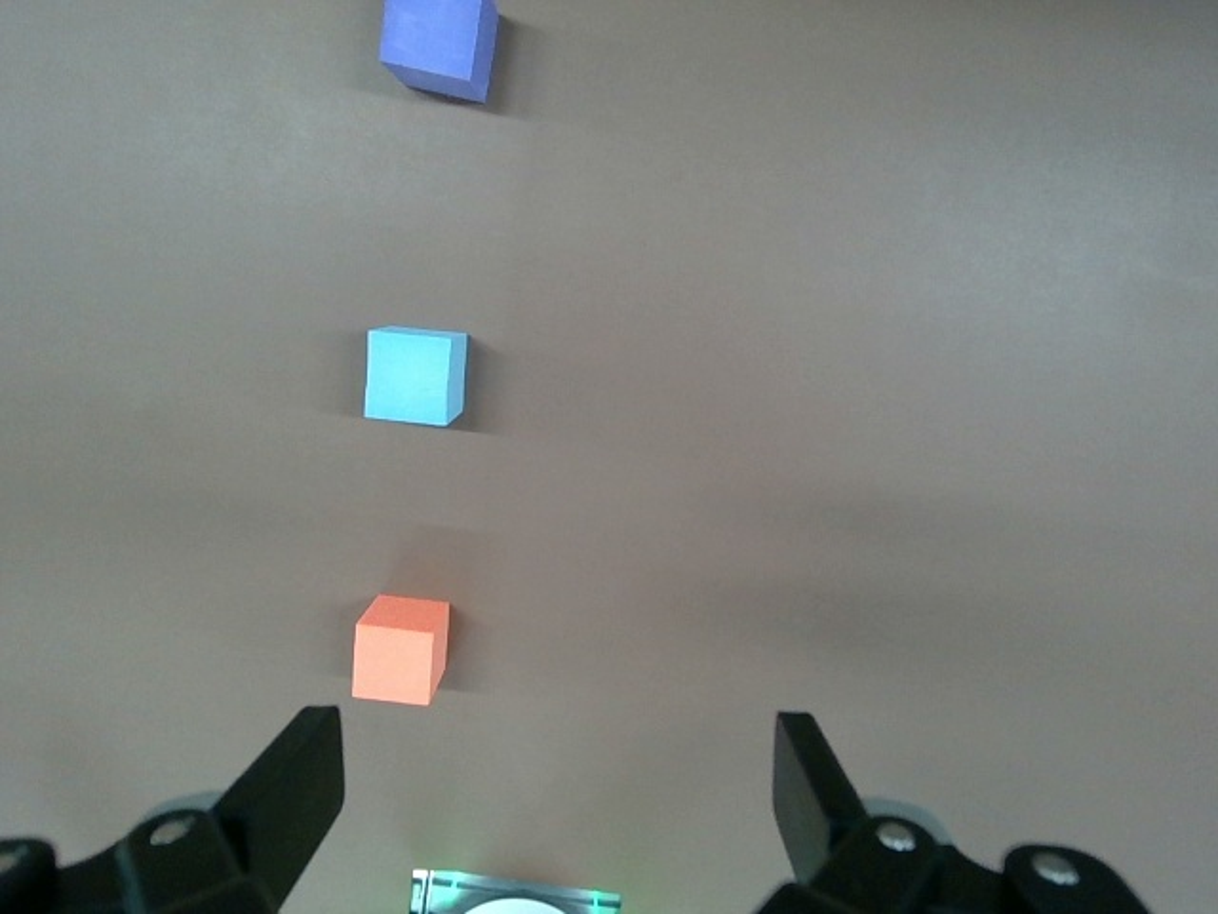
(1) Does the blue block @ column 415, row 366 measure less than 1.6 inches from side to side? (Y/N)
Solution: N.
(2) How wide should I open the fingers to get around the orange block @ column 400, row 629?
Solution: Maybe 2.8 inches.
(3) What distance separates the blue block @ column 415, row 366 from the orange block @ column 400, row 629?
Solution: Looks like 8.0 inches.
